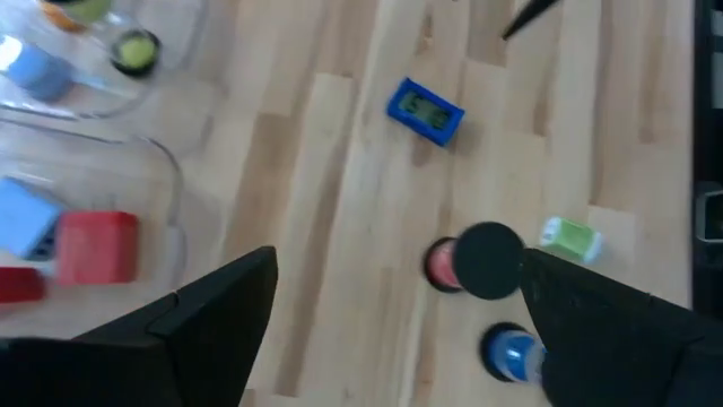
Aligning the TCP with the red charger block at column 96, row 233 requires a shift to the left.
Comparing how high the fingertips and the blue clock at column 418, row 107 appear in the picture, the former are lower.
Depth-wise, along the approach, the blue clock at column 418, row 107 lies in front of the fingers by 240 millimetres.
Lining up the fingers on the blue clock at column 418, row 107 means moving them 37 millimetres right and 27 millimetres up.
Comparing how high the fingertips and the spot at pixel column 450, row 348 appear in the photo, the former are higher.
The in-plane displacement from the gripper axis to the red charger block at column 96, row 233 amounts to 214 millimetres left and 58 millimetres down.
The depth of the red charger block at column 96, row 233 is 275 millimetres.
